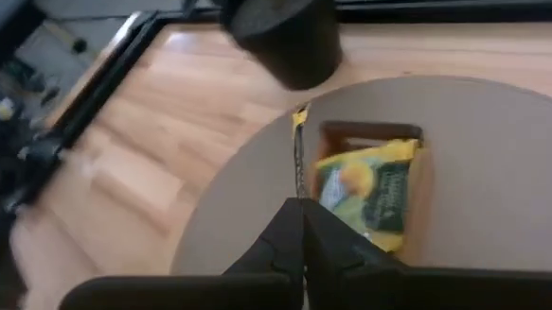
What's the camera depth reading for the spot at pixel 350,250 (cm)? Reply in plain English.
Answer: I'd say 6.8 cm.
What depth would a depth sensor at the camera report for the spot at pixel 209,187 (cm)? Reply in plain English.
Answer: That's 33.6 cm.
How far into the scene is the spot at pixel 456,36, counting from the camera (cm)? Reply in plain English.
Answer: Somewhere near 29.4 cm.
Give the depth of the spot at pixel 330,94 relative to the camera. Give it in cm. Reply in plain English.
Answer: Around 32.6 cm.
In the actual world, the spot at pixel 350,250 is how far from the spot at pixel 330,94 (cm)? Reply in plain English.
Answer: Just about 27.5 cm.
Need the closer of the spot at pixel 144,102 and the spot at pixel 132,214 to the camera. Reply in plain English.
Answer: The nearer one is the spot at pixel 132,214.
